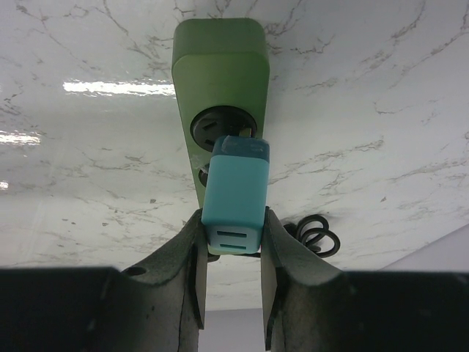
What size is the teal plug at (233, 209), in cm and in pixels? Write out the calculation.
Physical size ≈ 5.2 cm
Edge pixels: (228, 251), (244, 137)
Size in the image = √((244 − 228)² + (251 − 137)²) = 115 px
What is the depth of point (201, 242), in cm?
9.7
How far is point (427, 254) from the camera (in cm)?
48.0
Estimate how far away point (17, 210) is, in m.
0.291
